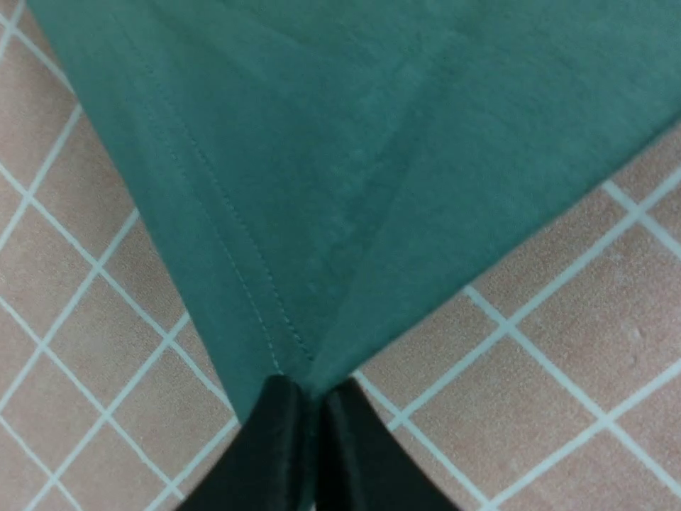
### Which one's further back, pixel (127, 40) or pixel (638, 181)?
My answer is pixel (127, 40).

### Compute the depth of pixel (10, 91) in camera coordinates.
That's 9.3 inches.

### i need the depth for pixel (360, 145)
It's roughly 7.5 inches from the lens.

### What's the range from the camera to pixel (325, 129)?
7.7 inches.

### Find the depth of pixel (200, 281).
Estimated at 8.2 inches.

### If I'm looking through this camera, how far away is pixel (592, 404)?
Estimated at 7.7 inches.

